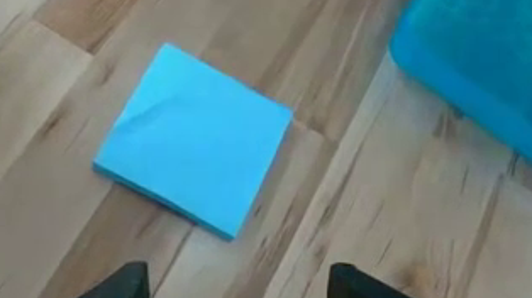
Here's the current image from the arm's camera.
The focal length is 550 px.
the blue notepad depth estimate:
272 mm
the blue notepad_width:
76 mm
